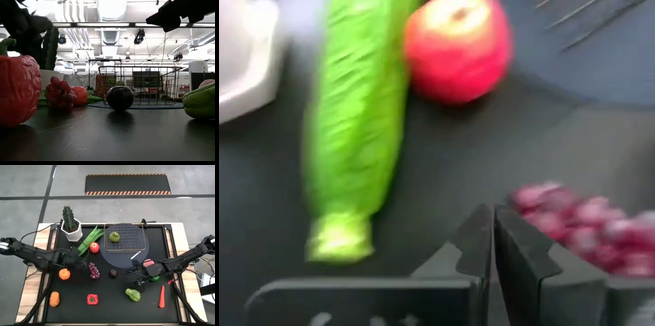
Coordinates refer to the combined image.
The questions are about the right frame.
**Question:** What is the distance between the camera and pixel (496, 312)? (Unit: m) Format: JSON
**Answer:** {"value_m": 0.202}

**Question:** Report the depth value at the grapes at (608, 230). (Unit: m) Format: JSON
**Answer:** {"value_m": 0.174}

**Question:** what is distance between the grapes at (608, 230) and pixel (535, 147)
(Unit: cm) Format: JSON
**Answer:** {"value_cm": 8.6}

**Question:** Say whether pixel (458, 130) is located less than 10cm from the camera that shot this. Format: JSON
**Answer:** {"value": false}

